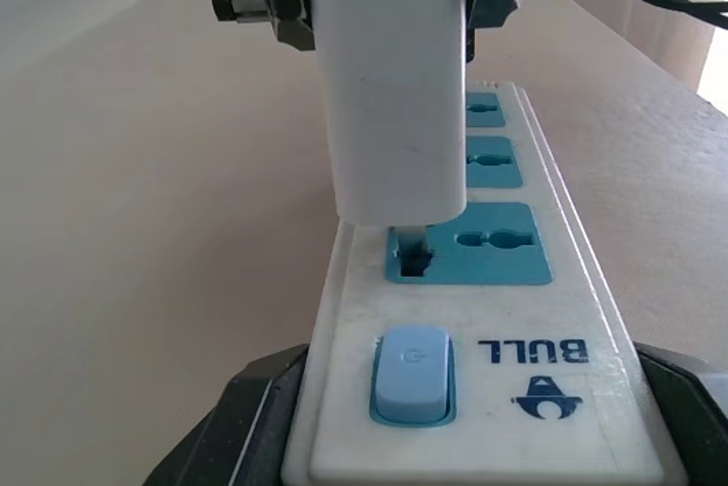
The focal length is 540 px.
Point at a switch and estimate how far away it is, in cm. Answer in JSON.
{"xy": [412, 353], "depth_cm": 8.4}
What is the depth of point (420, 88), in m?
0.076
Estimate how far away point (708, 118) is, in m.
0.254
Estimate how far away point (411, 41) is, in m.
0.073
